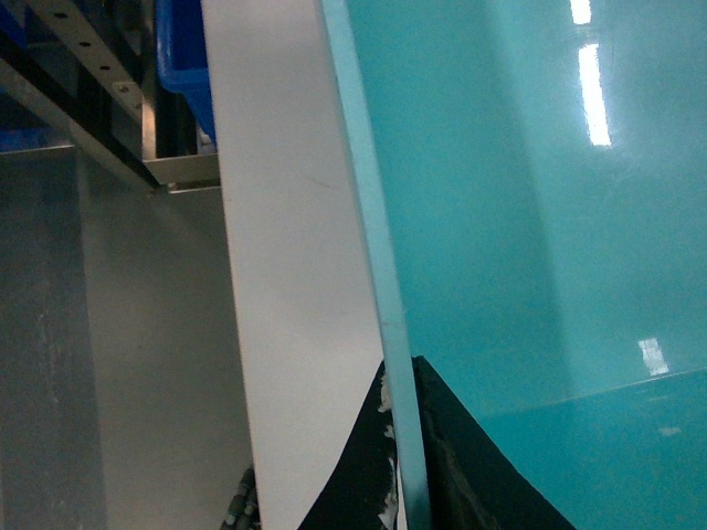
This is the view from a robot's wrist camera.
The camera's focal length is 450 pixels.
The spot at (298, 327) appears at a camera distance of 261 mm.
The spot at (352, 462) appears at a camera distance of 67 mm.
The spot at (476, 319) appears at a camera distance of 165 mm.
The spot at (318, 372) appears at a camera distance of 258 mm.
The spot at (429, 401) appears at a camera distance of 79 mm.
